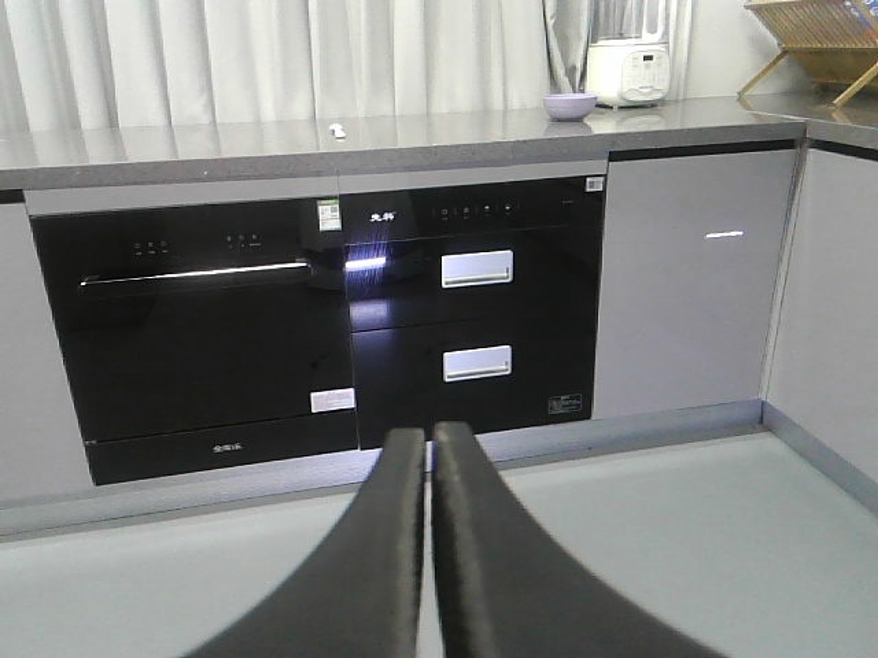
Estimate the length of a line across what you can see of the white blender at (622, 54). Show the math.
Real size: about 21.6 cm
Endpoints: (587, 54), (668, 54)
Apparent size = 668 - 587 = 81 px
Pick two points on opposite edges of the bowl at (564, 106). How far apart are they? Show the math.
Real size: about 11.6 cm
Endpoints: (545, 106), (594, 106)
Apparent size = 594 - 545 = 49 px
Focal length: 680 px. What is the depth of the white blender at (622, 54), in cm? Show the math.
Distance = focal length * real size / apparent size = 680 * 21.6 / 81 = 181.3 cm
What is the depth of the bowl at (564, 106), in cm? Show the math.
Distance = focal length * real size / apparent size = 680 * 11.6 / 49 = 161.0 cm
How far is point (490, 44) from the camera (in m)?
1.975
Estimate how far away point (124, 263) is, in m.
1.375
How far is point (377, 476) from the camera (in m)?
0.096
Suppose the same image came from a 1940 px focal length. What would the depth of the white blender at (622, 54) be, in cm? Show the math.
Distance = focal length * real size / apparent size = 1940 * 21.6 / 81 = 517.3 cm
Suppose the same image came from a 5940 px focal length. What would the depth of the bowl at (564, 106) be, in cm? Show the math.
Distance = focal length * real size / apparent size = 5940 * 11.6 / 49 = 1406.2 cm
